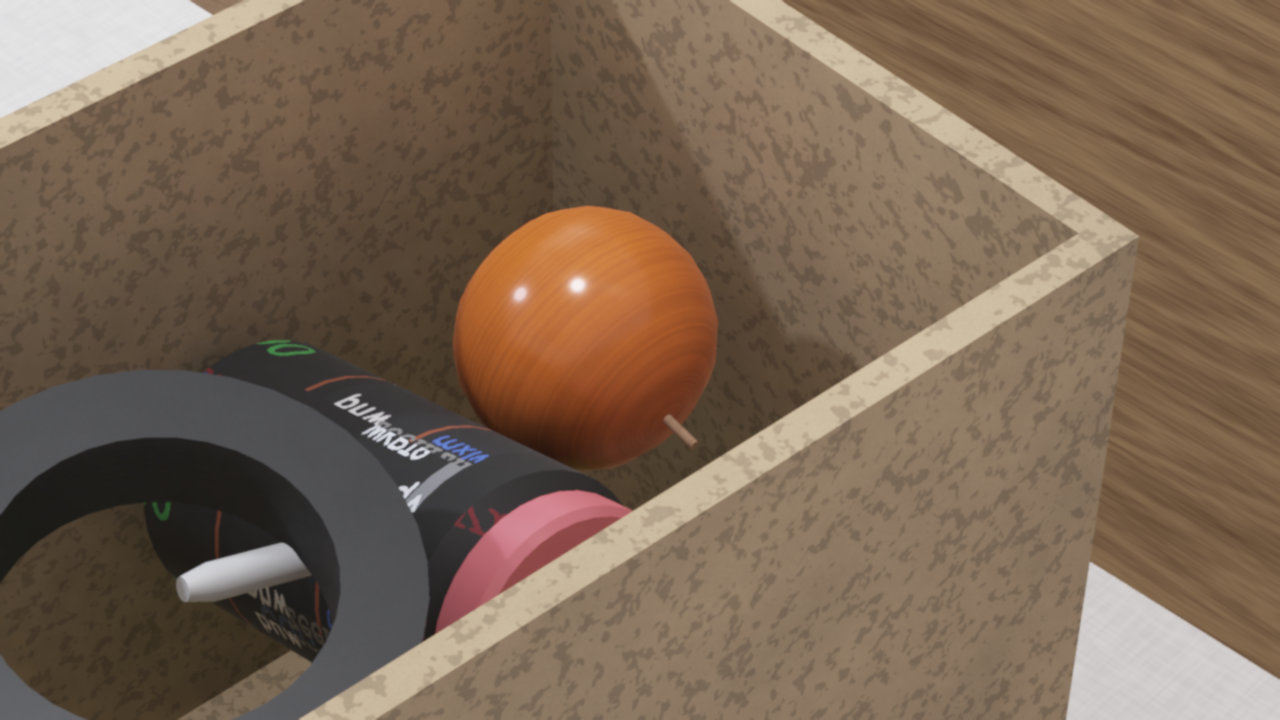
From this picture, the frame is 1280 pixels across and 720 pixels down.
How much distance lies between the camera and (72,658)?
33.61 inches

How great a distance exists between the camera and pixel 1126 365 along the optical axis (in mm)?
1345

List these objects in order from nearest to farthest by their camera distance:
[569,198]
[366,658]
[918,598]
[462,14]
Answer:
[366,658], [918,598], [462,14], [569,198]

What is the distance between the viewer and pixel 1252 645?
137.9 centimetres

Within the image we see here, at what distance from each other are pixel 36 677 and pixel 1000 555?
0.855ft

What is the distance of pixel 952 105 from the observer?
4.392 feet

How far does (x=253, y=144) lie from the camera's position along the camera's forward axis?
0.796 meters

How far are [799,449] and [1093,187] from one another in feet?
2.158

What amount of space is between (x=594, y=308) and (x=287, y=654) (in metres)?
0.199

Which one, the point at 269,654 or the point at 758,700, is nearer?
the point at 758,700

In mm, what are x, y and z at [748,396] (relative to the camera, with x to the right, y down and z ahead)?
(29, 10, 859)

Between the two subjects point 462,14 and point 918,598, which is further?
point 462,14

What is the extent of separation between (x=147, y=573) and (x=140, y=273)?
0.100 m

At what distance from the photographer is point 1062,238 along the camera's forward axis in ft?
2.383

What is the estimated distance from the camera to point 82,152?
0.758 m

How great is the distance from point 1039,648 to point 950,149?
0.439ft

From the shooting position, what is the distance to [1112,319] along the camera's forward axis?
0.733m

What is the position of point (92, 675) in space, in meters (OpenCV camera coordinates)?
(-0.145, 0.084, 0.863)

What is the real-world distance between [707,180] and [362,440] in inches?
4.75

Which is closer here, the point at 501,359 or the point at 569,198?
the point at 501,359

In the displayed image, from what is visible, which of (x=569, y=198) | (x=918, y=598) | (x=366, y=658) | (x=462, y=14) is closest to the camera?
(x=366, y=658)

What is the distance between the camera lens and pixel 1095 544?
1.419 metres

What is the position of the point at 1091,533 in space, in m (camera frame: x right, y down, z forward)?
(0.109, 0.042, 0.784)
